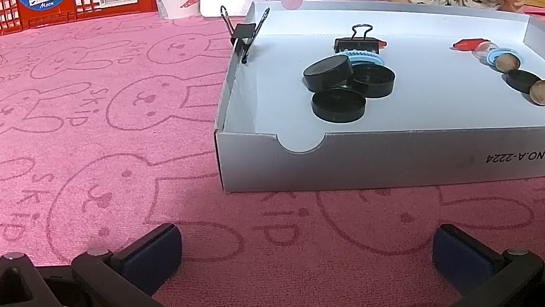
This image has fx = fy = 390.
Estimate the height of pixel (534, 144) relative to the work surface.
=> 2.5 centimeters
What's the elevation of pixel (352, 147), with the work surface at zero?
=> 2.7 centimeters
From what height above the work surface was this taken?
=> 12.8 centimeters
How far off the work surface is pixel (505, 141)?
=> 2.8 centimeters
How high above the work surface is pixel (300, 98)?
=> 0.0 centimeters
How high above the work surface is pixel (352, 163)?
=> 1.8 centimeters
